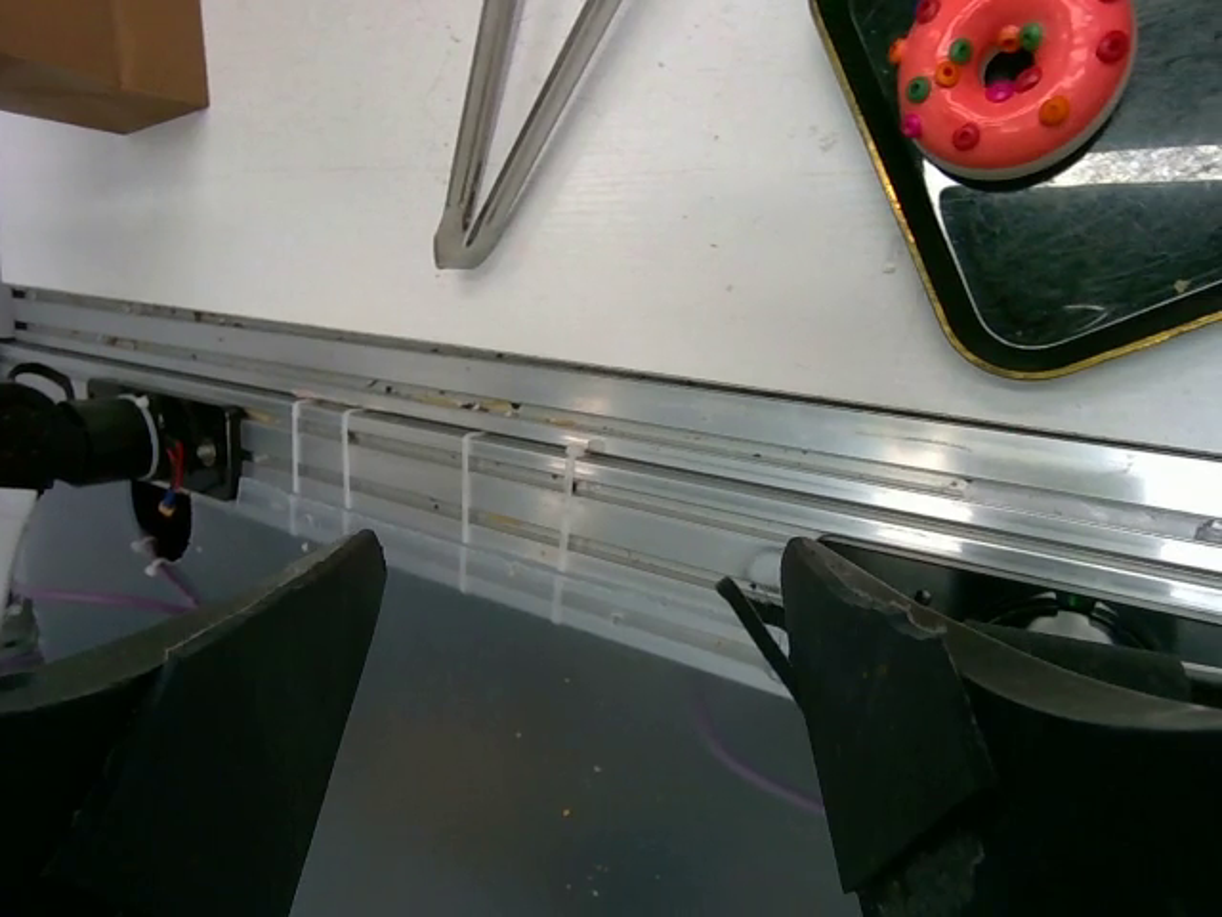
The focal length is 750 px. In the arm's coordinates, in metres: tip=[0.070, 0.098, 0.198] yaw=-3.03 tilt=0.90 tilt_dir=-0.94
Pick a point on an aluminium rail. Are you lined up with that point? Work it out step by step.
Aluminium rail: pixel (764, 459)
Going straight down, the gripper lands at: (841, 455)
Offset right in the picture: about -0.034 m
Offset up in the picture: about -0.004 m
Picture right, in the arm's axes = (cos(yaw), sin(yaw)) = (cos(-3.03), sin(-3.03)) = (-0.994, -0.111)
Picture up, in the arm's axes = (-sin(yaw), cos(yaw)) = (0.111, -0.994)
Move = offset right * picture right + offset up * picture up = -0.034 * (-0.994, -0.111) + (-0.004) * (0.111, -0.994) = (0.033, 0.008) m
Goal = tip + move = (0.070, 0.098) + (0.033, 0.008) = (0.103, 0.106) m
Length of the move = sqrt(0.033^2 + 0.008^2) = 0.034 m
Lined up (within 0.02 m)? 0.034 >= 0.02, so no
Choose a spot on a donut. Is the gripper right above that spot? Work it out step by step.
Donut: pixel (1012, 79)
Going straight down, the gripper lands at: (841, 455)
Offset right in the picture: about 0.058 m
Offset up in the picture: about 0.128 m
Picture right, in the arm's axes = (cos(yaw), sin(yaw)) = (cos(-3.03), sin(-3.03)) = (-0.994, -0.111)
Picture up, in the arm's axes = (-sin(yaw), cos(yaw)) = (0.111, -0.994)
Move = offset right * picture right + offset up * picture up = 0.058 * (-0.994, -0.111) + 0.128 * (0.111, -0.994) = (-0.043, -0.134) m
Goal = tip + move = (0.070, 0.098) + (-0.043, -0.134) = (0.027, -0.036) m
Length of the move = sqrt((-0.043)^2 + (-0.134)^2) = 0.141 m
Lined up (within 0.02 m)? 0.141 >= 0.02, so no
